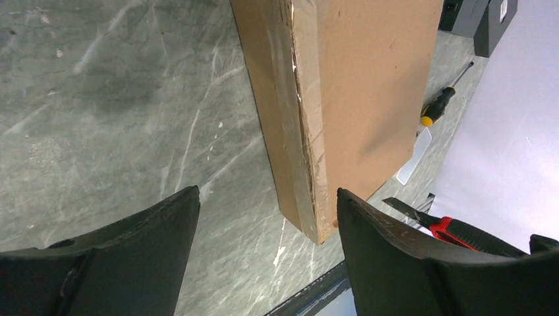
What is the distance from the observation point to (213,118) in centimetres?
22.3

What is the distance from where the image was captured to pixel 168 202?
11.5 cm

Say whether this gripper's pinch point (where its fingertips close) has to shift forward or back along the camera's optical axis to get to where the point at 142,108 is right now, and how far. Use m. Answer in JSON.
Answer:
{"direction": "forward", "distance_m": 0.035}

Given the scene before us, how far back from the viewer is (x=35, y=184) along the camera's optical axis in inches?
6.37

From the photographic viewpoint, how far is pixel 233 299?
0.356 metres

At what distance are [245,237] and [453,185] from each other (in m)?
0.735

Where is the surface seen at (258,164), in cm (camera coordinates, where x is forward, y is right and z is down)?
(28.0, -2.0, 0.4)

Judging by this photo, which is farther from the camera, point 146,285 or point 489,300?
point 146,285

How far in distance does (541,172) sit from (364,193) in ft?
2.024

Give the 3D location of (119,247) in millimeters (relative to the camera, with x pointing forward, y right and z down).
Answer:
(75, -42, 23)

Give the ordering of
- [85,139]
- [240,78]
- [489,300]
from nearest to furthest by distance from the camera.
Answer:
1. [489,300]
2. [85,139]
3. [240,78]

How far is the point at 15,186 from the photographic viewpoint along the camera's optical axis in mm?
156

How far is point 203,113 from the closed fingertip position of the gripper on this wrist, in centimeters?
9.8

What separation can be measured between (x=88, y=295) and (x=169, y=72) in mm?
153

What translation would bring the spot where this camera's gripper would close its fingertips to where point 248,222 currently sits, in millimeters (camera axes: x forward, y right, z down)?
(161, -26, 51)

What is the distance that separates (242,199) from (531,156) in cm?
74.0

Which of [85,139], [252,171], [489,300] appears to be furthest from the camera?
[252,171]

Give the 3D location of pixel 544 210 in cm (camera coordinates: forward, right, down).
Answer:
(67.0, 63.1, 12.2)

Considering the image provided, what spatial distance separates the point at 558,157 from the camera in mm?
631

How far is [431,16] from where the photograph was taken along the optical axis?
0.815ft

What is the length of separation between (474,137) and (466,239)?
0.662m

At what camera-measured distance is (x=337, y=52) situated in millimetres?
190

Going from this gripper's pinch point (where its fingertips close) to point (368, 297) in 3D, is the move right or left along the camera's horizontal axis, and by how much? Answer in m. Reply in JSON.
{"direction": "right", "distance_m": 0.037}

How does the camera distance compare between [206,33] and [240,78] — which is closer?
[206,33]

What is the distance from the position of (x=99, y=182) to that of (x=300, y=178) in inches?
5.87

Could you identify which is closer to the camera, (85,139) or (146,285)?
(146,285)

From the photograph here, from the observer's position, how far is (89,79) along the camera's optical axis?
15.7 centimetres
